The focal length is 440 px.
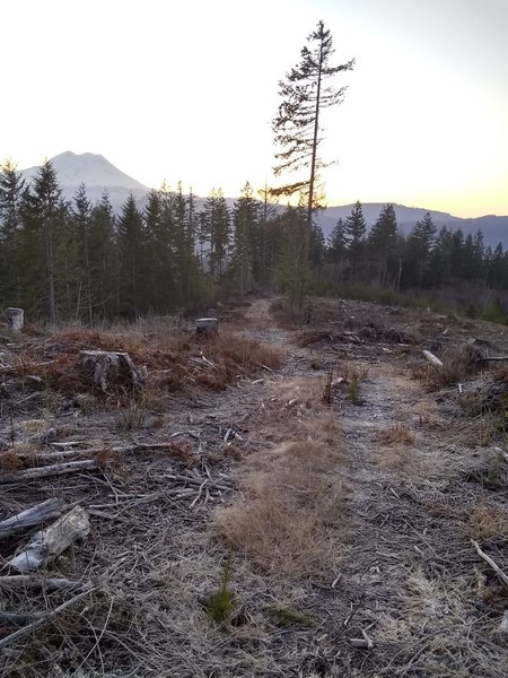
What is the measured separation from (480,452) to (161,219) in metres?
33.3

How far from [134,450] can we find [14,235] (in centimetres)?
2684

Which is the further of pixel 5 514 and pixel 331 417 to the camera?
pixel 331 417

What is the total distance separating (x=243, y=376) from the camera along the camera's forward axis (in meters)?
8.44

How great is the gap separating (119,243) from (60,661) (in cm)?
3583

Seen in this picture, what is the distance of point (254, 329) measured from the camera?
17.6 m

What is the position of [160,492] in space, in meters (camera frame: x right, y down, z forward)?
(-0.82, 1.35, 3.90)

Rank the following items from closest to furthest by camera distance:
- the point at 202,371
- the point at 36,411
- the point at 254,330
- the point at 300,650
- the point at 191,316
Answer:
the point at 300,650 < the point at 36,411 < the point at 202,371 < the point at 254,330 < the point at 191,316

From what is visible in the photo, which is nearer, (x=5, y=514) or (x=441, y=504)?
(x=5, y=514)

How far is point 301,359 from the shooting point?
1091cm

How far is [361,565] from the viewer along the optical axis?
123 inches

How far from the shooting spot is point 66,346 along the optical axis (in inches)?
298

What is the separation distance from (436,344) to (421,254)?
44600 mm

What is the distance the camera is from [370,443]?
543 centimetres

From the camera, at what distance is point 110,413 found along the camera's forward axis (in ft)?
18.5

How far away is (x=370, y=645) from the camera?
95.0 inches

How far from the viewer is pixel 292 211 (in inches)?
1094

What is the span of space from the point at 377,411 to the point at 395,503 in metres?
2.88

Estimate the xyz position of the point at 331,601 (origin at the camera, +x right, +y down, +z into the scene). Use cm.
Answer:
(48, 164, 275)

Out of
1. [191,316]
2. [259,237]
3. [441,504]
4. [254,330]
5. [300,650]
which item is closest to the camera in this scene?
[300,650]

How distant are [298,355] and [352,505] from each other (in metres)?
7.68

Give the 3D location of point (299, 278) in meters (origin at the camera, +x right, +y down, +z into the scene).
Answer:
(2.16, -2.85, 20.80)

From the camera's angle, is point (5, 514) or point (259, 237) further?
point (259, 237)
